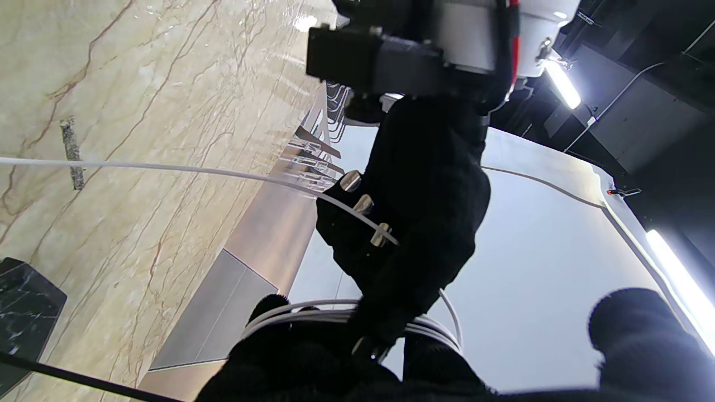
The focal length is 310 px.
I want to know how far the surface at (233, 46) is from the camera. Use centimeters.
34.4 centimeters
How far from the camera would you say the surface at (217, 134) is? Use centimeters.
37.7 centimeters
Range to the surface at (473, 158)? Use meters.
0.153 meters
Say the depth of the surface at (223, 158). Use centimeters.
41.4 centimeters
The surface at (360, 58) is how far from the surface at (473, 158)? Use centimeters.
8.3 centimeters
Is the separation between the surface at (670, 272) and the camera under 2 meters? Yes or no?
Yes
